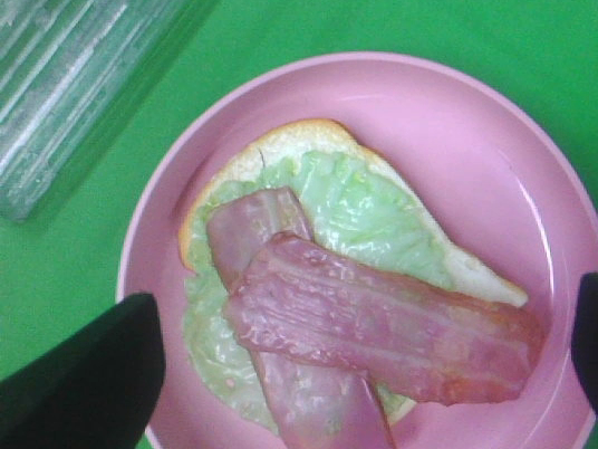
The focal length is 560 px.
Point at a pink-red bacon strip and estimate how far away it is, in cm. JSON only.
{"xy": [306, 304], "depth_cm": 23.0}
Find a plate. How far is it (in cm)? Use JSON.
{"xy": [492, 177], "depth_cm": 25.5}
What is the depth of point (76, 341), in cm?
9.5
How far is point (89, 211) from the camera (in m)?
0.278
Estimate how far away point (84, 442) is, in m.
0.089
